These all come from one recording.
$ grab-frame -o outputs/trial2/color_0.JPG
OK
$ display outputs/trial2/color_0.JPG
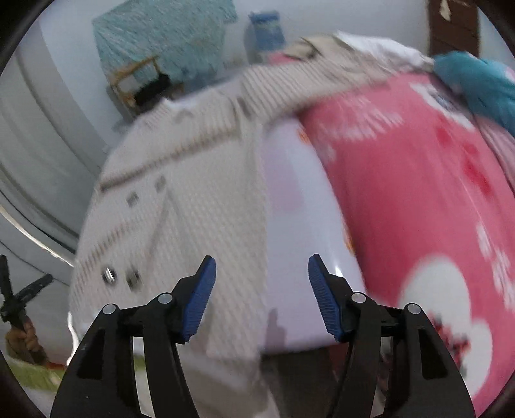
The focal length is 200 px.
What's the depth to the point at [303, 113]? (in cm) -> 35.7 centimeters.
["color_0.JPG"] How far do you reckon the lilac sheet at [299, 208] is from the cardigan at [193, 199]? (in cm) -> 17.1 centimeters.
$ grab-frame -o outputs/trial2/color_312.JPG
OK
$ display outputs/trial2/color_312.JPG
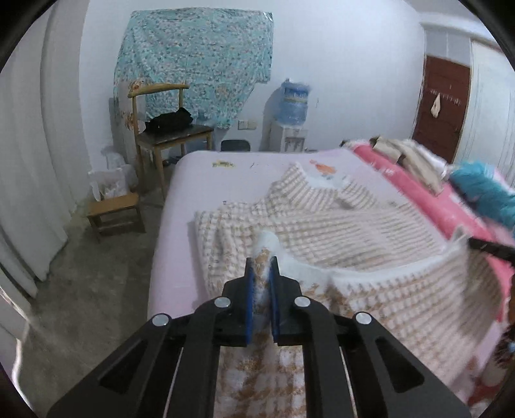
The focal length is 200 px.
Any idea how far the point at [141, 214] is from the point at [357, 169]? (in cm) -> 95.7 centimeters.
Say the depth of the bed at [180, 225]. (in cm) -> 30.1 centimeters.
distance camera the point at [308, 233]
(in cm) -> 26.2 centimeters.
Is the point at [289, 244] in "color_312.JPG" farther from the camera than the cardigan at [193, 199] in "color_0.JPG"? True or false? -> False.
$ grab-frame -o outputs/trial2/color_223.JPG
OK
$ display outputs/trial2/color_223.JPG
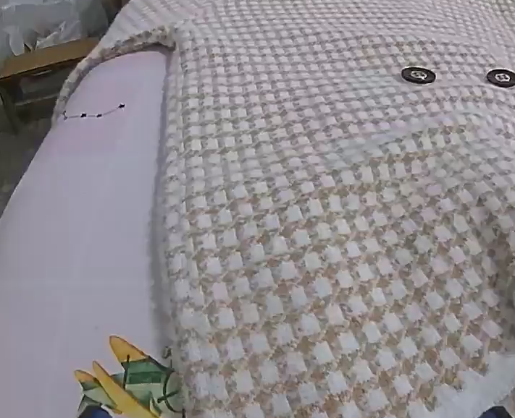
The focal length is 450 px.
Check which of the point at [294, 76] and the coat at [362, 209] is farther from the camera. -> The point at [294, 76].
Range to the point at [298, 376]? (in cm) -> 17.3 centimeters.
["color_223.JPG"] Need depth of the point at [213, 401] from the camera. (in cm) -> 16.8 centimeters.
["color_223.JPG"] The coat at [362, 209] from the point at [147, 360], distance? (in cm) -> 13.4 centimeters.
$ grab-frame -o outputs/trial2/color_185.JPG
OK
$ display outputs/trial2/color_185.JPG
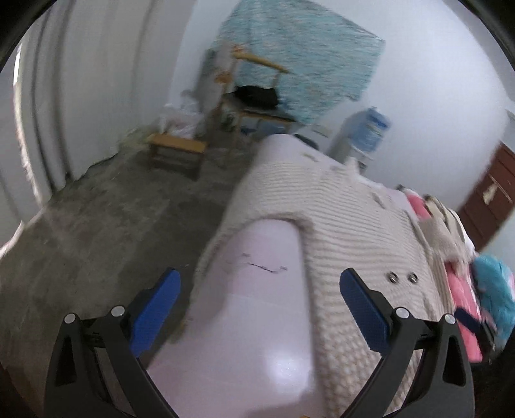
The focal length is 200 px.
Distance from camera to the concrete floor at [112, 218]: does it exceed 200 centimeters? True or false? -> False.
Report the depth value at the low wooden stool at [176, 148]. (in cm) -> 87.4 centimeters.
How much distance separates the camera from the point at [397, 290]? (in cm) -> 27.3 centimeters.
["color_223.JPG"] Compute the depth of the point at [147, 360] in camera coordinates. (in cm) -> 20.1 centimeters.
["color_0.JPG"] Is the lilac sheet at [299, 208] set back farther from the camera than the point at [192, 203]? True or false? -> False.
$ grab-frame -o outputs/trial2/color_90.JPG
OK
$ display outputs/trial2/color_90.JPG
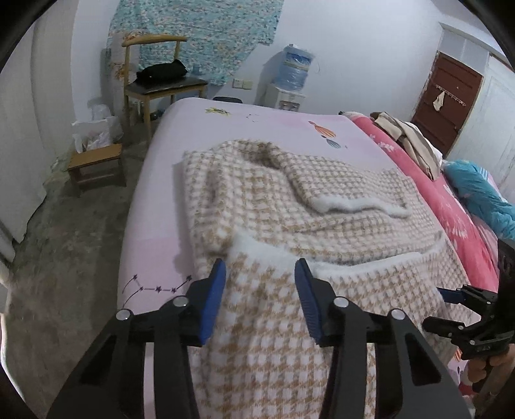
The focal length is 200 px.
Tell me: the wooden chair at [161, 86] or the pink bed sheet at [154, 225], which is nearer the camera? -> The pink bed sheet.
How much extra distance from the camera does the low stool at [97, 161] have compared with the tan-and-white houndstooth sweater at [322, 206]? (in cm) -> 42.7 centimeters.
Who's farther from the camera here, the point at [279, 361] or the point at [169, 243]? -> The point at [169, 243].
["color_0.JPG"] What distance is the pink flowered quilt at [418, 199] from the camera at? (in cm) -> 18.3 centimeters.
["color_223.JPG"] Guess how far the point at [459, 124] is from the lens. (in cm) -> 26.9 centimeters.
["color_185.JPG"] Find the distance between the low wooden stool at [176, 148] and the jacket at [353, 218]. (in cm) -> 84.7 centimeters.
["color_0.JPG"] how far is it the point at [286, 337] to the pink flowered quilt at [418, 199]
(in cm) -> 21.4 centimeters.
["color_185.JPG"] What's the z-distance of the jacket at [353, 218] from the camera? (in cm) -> 38.4 centimeters.
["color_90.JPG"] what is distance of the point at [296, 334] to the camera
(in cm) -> 11.9 centimeters.
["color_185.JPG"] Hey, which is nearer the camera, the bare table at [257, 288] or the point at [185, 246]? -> The bare table at [257, 288].
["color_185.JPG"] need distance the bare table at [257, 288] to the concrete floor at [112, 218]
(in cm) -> 78.6 centimeters.
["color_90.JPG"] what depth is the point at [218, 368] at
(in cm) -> 10.2 centimeters.
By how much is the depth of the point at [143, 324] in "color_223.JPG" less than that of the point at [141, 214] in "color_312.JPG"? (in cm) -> 65.9 centimeters.
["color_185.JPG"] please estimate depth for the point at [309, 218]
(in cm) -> 32.1 centimeters.
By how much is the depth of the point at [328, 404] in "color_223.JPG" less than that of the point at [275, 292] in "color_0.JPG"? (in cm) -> 2.7 centimeters.
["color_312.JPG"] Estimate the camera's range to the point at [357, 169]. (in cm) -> 54.2 centimeters.
